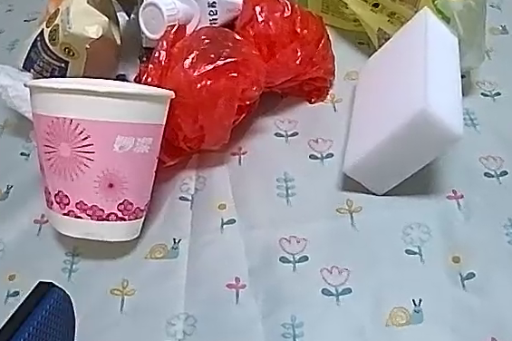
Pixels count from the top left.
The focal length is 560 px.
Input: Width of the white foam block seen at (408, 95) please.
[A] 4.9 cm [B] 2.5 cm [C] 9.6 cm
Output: [C]
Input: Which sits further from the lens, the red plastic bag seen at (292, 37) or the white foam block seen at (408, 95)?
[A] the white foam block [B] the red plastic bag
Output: [B]
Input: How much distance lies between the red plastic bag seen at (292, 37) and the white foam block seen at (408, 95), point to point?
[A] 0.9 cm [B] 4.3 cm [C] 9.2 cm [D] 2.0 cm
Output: [C]
